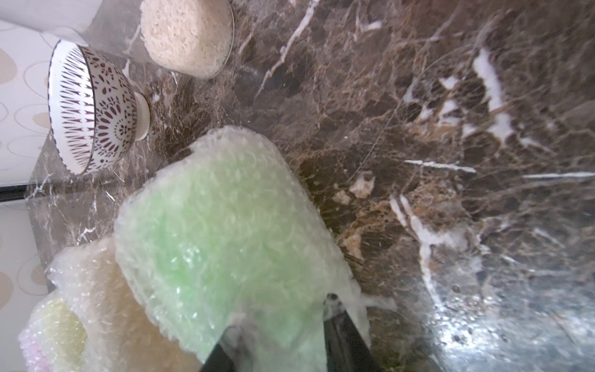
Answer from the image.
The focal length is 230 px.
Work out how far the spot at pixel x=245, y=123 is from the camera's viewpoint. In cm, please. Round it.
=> 18 centimeters
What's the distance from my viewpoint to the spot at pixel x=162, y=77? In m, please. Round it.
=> 0.22 meters
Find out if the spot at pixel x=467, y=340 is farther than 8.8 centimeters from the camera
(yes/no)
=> yes
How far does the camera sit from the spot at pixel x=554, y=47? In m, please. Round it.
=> 0.09 meters
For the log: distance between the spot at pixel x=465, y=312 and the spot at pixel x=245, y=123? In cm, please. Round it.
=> 17 centimeters
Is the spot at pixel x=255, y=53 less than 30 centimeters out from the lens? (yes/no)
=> yes
